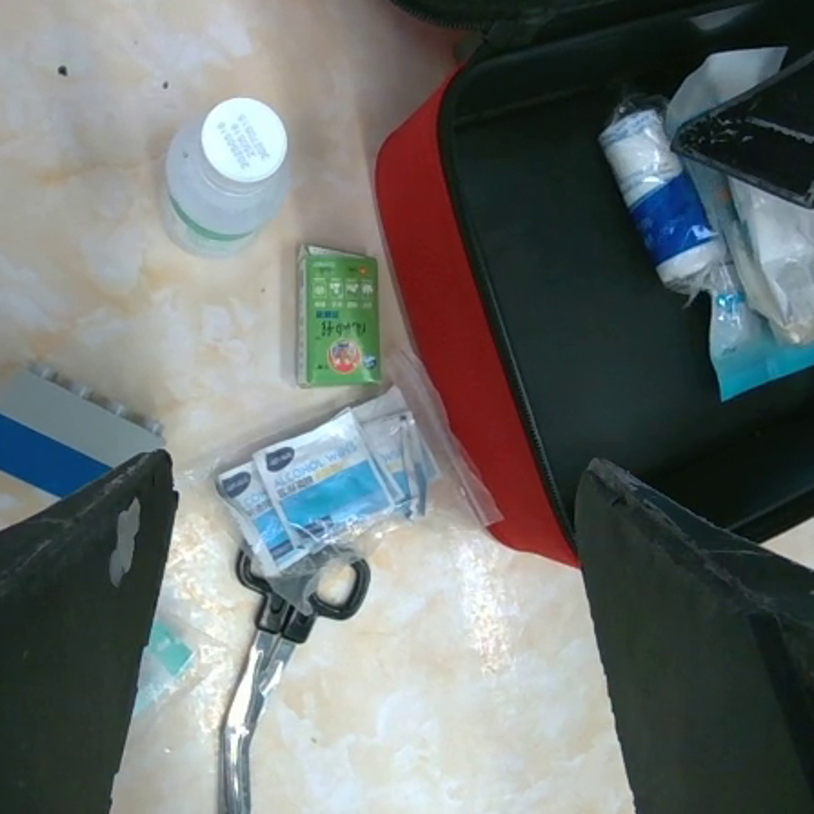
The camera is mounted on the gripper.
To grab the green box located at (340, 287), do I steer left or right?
left
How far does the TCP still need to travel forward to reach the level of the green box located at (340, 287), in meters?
0.176 m
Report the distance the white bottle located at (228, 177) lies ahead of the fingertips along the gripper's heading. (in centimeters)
13.5 cm
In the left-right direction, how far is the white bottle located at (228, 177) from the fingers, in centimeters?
left 4.6 cm
